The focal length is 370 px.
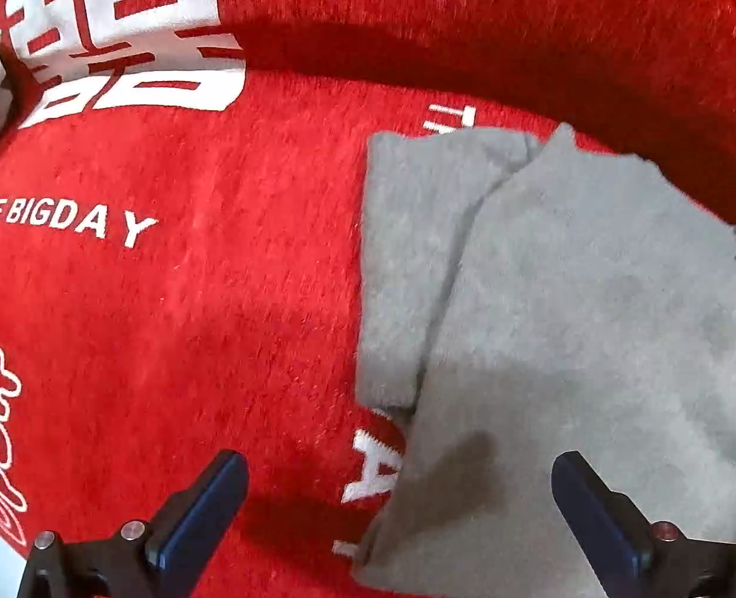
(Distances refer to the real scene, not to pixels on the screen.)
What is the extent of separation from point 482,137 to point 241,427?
21.7cm

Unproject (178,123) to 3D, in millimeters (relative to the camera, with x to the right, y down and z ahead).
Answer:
(-158, -149, 251)

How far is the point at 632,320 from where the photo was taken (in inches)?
6.32

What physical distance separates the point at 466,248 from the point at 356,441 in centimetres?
10.4

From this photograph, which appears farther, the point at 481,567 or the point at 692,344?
the point at 692,344

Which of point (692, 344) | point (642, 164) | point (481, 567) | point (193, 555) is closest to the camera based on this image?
point (193, 555)

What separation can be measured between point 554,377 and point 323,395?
10.7 cm

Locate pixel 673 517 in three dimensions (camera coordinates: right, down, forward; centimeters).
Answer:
(16.7, 11.5, 12.2)

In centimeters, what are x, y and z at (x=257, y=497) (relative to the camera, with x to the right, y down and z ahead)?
(-5.5, 9.3, 15.2)

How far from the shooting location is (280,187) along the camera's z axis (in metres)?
0.221

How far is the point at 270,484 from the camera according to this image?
0.154m

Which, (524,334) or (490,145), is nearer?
(524,334)

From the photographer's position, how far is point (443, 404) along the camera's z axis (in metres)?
0.142

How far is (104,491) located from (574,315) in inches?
11.62

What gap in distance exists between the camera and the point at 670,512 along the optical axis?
0.403 feet

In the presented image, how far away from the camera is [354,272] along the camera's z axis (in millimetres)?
189

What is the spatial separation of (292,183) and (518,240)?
0.450 ft

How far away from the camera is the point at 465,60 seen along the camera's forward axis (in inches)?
8.15

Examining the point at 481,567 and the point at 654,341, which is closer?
the point at 481,567

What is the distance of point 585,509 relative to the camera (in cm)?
7.2

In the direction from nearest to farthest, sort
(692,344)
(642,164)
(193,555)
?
1. (193,555)
2. (692,344)
3. (642,164)

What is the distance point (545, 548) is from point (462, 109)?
0.897ft

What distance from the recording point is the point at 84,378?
0.187 meters
